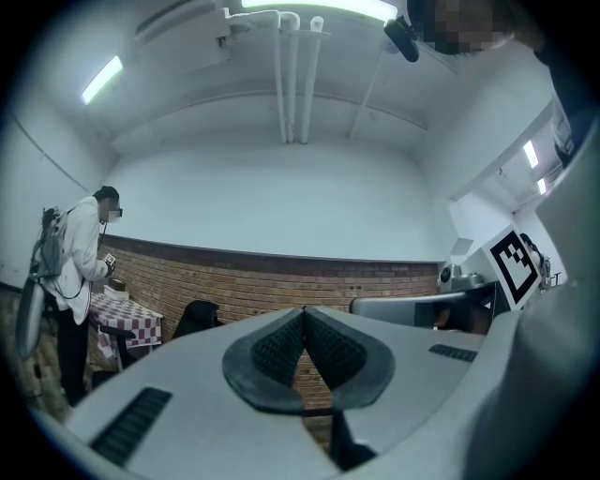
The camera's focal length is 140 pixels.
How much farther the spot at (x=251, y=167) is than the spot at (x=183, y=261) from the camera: twenty-four centimetres.
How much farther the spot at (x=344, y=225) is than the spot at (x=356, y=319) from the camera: one hundred eleven centimetres.
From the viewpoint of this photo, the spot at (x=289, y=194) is one hundred twenty-five centimetres away.
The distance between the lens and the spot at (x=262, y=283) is one hundred eleven centimetres.
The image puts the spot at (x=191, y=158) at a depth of one hundred thirty-six centimetres.
